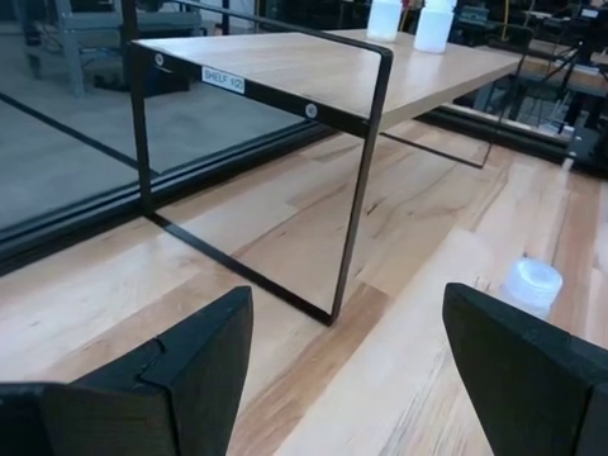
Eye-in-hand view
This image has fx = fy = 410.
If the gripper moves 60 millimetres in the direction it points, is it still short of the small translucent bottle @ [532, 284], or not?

Yep.

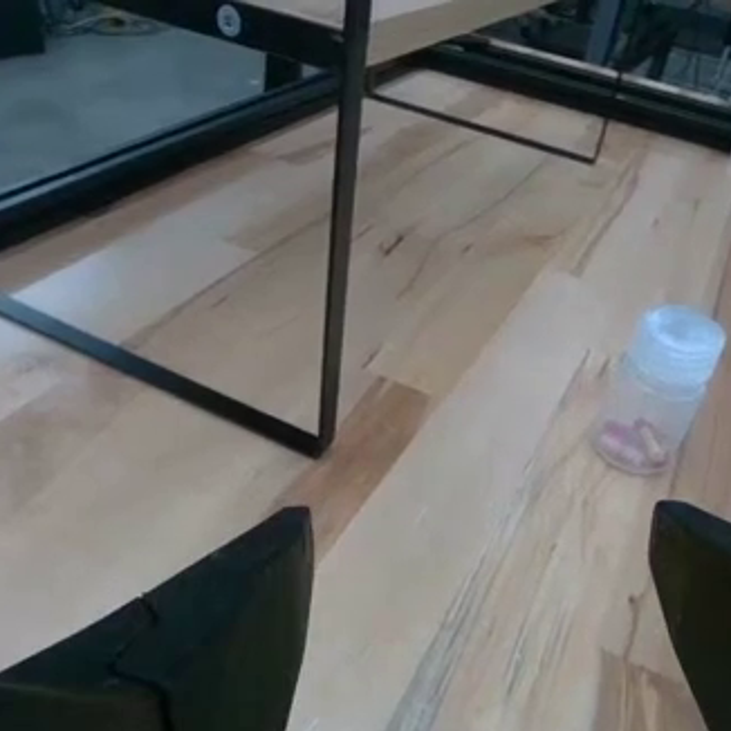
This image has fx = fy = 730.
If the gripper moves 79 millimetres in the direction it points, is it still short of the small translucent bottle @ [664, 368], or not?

Yep.

